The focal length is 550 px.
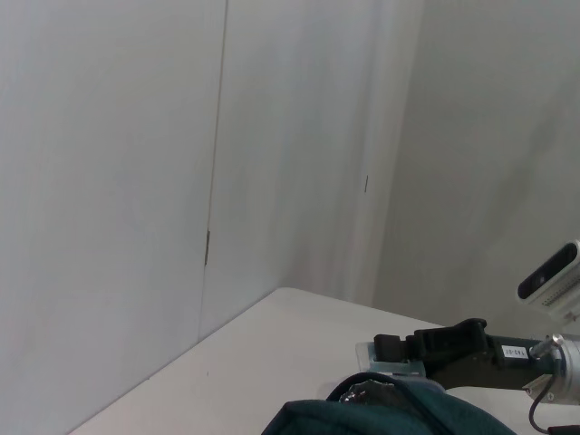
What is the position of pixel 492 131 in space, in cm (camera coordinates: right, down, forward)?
(55.2, -23.3, 147.4)

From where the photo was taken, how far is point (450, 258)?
1577 millimetres

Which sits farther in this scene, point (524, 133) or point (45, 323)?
point (524, 133)

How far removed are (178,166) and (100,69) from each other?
14.7 cm

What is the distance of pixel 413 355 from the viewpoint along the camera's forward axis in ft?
1.82

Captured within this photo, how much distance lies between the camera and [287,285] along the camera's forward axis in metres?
0.97

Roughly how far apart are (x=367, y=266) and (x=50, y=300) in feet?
3.84

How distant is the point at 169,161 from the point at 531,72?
118.8cm

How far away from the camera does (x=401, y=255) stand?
1.63m

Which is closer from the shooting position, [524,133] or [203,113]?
[203,113]

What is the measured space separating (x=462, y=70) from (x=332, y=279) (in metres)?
0.69

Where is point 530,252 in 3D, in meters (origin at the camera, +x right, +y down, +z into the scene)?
(0.663, 0.088, 1.499)

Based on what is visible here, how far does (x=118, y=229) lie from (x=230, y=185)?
0.20m

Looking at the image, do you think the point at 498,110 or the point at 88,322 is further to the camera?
the point at 498,110

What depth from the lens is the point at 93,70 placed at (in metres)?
0.42

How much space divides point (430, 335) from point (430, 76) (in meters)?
1.11

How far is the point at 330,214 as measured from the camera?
3.607 ft

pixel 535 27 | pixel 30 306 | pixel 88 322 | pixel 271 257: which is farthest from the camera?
pixel 535 27

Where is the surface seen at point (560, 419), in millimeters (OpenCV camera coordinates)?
(328, 237, 661)

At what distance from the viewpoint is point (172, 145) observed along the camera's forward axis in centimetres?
54.2

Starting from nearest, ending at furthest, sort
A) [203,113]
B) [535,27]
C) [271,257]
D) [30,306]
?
[30,306], [203,113], [271,257], [535,27]

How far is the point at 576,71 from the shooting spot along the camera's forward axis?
1.38 m

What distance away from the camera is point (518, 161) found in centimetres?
146.5
